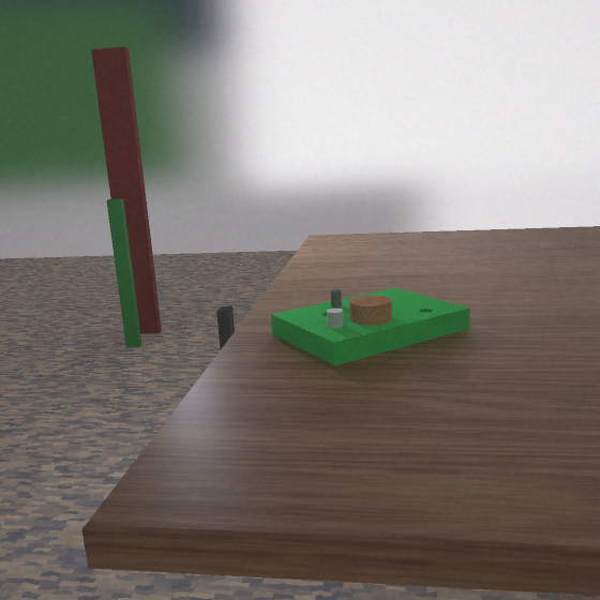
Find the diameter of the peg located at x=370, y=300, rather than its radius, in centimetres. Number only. 4.4
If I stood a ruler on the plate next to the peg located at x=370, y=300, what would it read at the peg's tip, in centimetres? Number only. 2.0
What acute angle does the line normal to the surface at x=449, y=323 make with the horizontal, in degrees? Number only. 0
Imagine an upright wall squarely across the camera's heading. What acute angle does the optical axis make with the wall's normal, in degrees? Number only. 15
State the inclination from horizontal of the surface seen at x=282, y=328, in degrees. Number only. 90
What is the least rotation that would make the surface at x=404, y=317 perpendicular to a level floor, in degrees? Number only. 89
